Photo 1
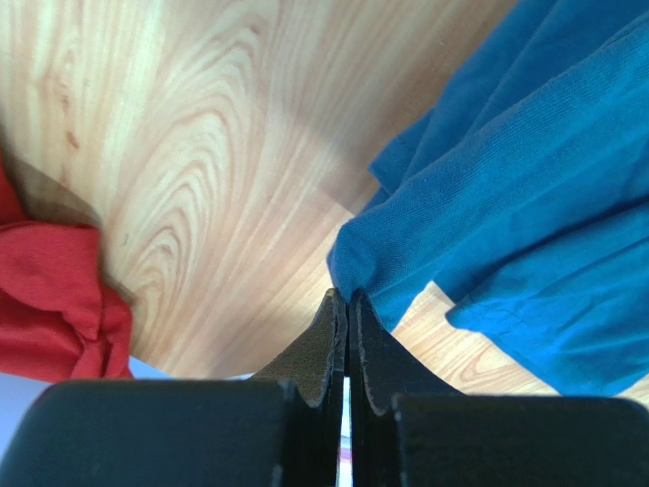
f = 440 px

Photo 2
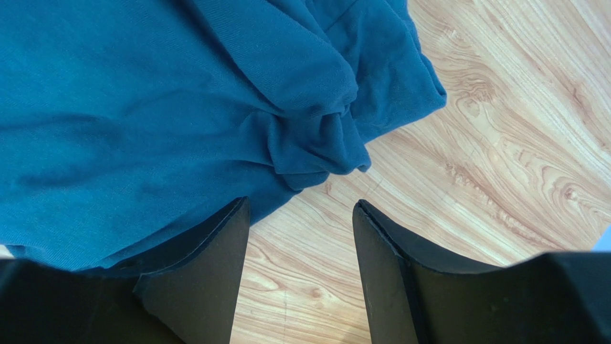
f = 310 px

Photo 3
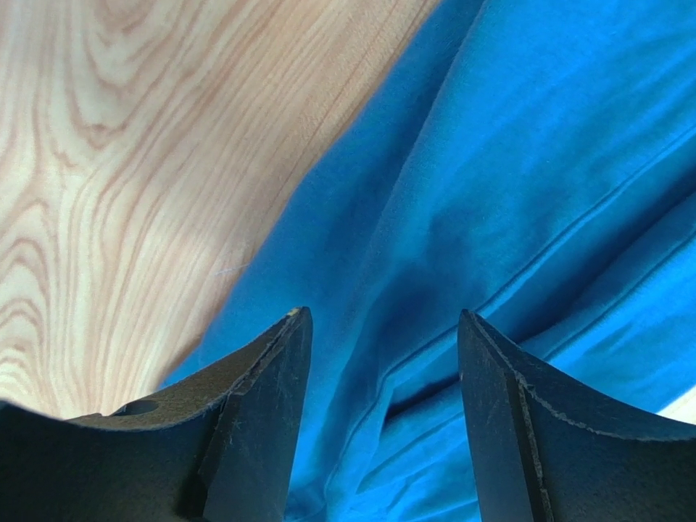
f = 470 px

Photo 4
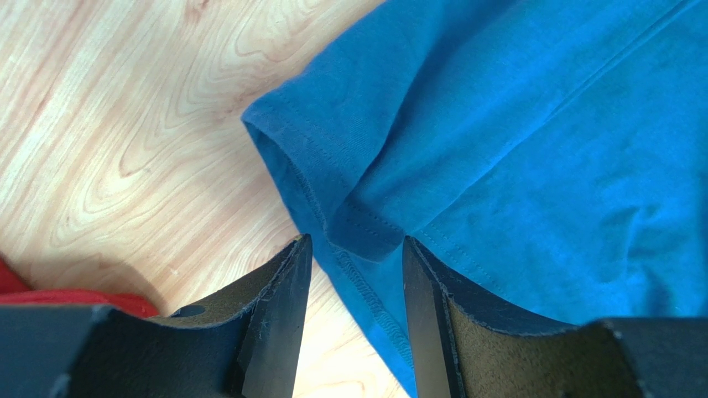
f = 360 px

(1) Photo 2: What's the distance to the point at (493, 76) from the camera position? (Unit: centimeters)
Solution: The distance between the lens and the point at (493, 76) is 22.7 cm.
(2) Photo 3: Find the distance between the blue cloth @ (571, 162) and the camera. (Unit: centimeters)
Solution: As far as I can tell, the blue cloth @ (571, 162) is 15.2 cm from the camera.
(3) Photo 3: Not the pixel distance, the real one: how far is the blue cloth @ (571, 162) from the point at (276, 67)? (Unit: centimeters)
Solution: The actual distance between the blue cloth @ (571, 162) and the point at (276, 67) is close to 10.1 cm.
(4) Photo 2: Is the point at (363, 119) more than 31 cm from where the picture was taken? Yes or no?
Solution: No.
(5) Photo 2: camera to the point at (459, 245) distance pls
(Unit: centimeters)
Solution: The point at (459, 245) lies at roughly 26.3 cm from the camera.
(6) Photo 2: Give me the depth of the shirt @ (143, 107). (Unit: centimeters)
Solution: The depth at the shirt @ (143, 107) is 14.1 cm.
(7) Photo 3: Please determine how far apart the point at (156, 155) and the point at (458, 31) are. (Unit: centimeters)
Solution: From the point at (156, 155) to the point at (458, 31) it is 10.6 cm.
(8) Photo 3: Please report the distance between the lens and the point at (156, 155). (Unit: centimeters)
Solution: Looking through the camera, the point at (156, 155) is about 16.4 cm away.
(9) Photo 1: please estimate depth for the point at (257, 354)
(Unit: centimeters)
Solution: The depth at the point at (257, 354) is 32.4 cm.
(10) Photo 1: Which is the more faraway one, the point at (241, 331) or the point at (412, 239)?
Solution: Between the point at (241, 331) and the point at (412, 239), the object deeper in the scene is the point at (241, 331).
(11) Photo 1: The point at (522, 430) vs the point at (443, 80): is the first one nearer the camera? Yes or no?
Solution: Yes.
